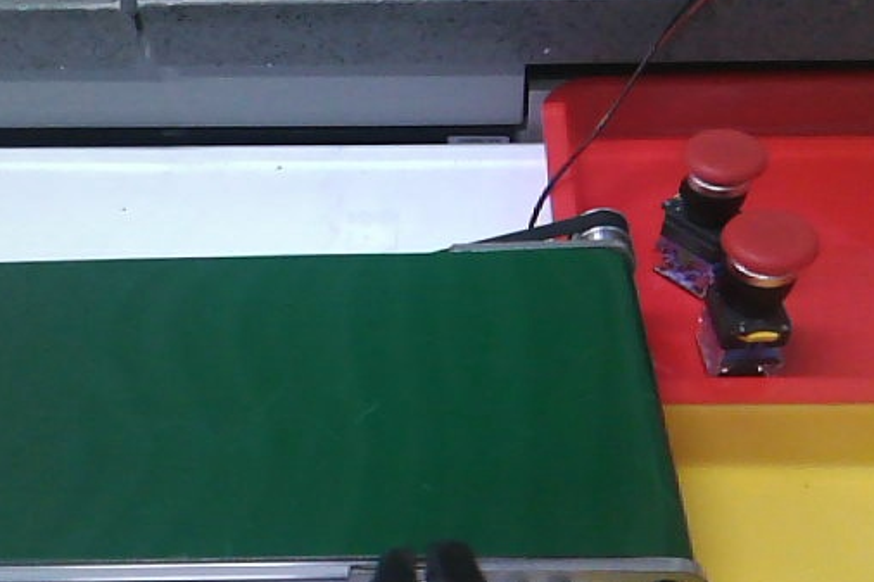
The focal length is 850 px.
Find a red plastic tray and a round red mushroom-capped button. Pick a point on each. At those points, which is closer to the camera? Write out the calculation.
Red plastic tray: at (873, 151), depth ~ 51.4 cm
Round red mushroom-capped button: at (724, 158), depth ~ 39.2 cm
Depths: 39.2 < 51.4
Closer to the camera: round red mushroom-capped button
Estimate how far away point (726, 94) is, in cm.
51.1
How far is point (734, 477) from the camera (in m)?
0.368
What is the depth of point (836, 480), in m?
0.363
